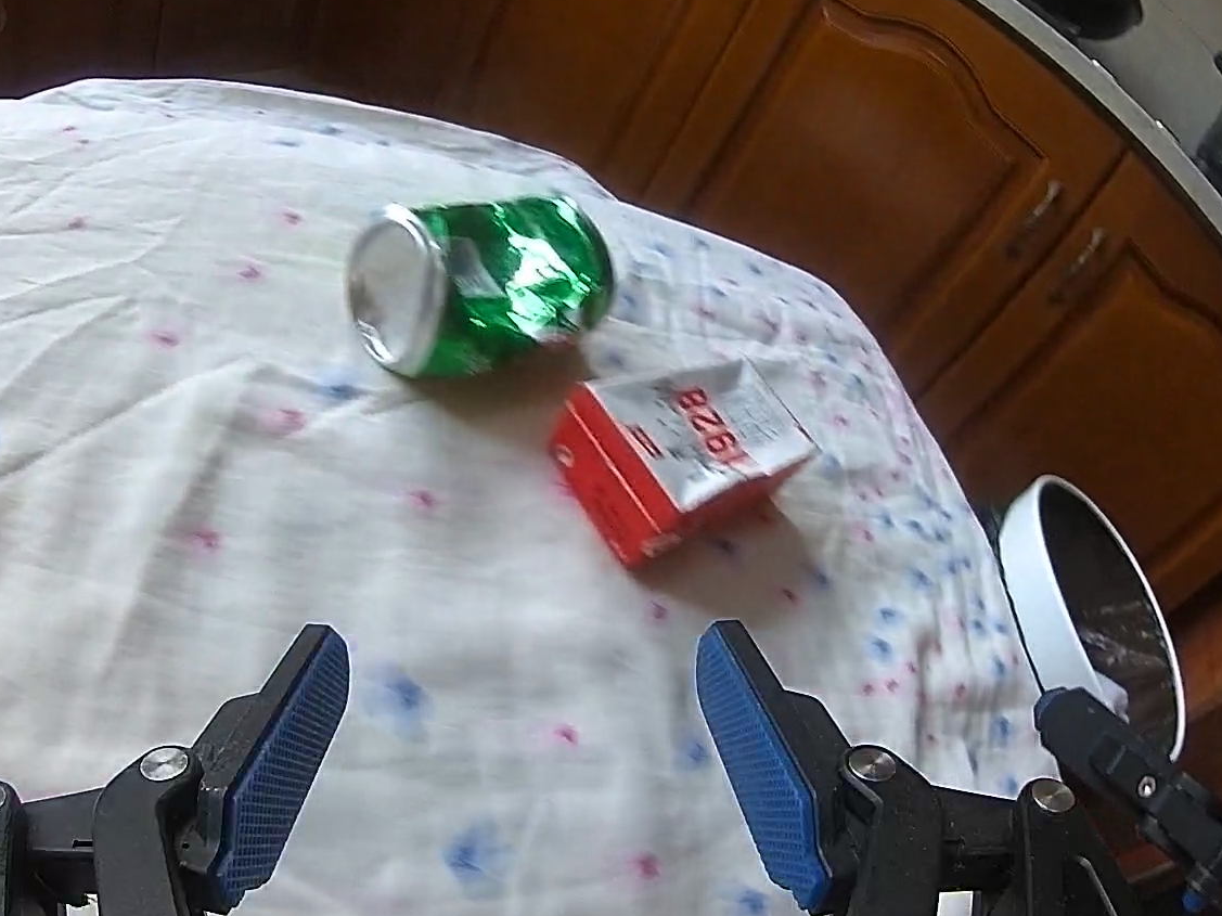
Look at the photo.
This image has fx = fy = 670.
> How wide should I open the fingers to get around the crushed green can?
8.6 cm
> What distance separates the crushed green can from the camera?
18.2 cm
